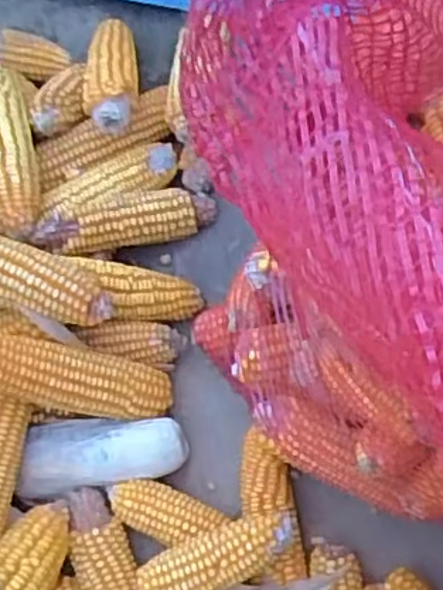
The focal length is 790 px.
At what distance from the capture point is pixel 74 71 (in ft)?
2.328

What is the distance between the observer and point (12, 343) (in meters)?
0.559

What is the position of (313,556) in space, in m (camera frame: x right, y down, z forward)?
(0.069, 0.195, 0.569)

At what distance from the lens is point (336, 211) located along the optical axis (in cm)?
43.3

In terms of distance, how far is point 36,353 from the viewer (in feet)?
1.858

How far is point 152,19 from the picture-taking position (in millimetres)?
755

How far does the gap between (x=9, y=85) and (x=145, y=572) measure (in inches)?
16.05

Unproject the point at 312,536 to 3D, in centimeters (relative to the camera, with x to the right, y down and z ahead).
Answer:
(7.2, 19.2, 60.7)

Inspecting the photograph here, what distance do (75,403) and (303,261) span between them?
22.7 cm

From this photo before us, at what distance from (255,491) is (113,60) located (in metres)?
0.371

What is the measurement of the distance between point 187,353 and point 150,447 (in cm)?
9.5

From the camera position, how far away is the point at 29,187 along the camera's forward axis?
644mm

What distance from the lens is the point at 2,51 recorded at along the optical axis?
0.732m

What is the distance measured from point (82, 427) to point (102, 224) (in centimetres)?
16.4

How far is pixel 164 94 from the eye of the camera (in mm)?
718

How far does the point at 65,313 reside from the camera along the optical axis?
57.8 centimetres

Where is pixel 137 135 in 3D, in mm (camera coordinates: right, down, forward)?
(-70, -136, 708)

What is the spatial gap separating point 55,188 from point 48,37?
16.1 cm
